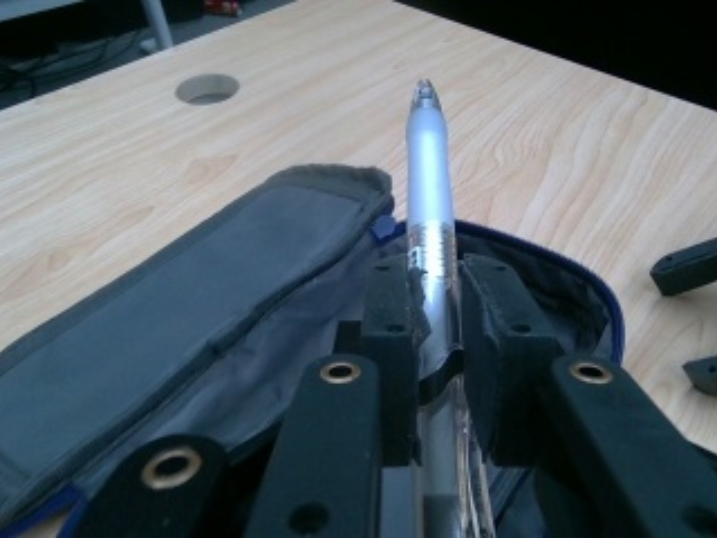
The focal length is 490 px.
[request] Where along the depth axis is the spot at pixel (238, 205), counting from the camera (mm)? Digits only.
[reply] 282
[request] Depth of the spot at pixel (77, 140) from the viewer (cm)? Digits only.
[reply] 35.9
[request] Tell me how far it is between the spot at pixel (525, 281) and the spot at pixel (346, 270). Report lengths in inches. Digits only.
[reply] 3.4
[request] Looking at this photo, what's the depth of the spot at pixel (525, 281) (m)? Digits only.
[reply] 0.230
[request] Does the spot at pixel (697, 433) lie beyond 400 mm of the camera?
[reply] No
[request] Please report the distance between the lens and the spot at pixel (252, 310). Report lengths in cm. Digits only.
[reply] 20.3
